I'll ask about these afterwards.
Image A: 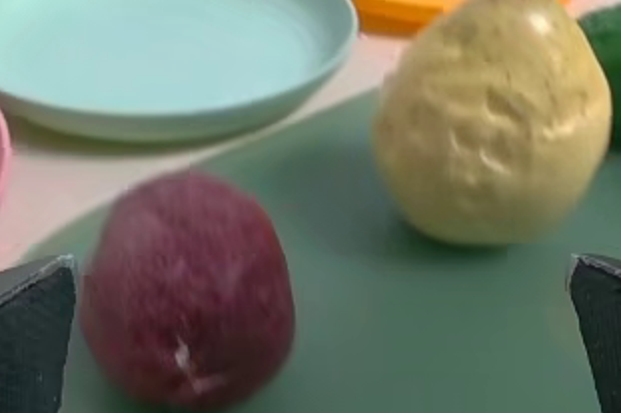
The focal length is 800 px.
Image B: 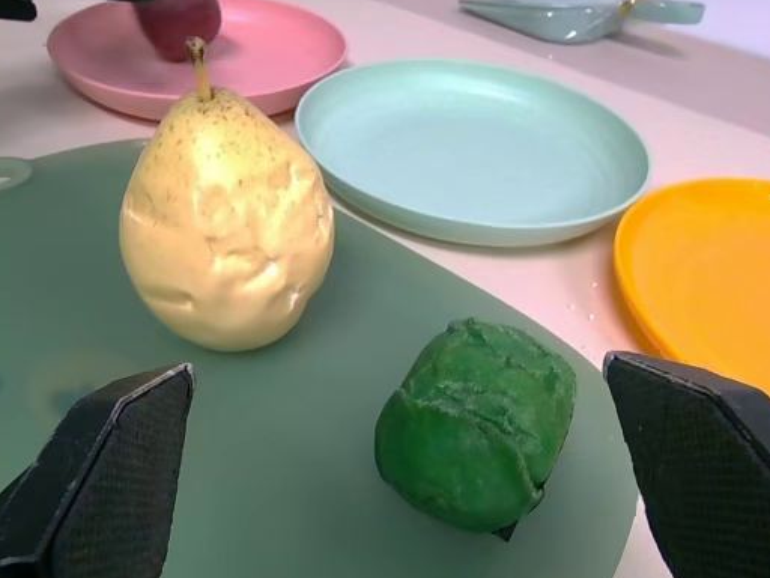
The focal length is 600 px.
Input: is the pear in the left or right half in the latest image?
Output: left
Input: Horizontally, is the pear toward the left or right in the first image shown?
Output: right
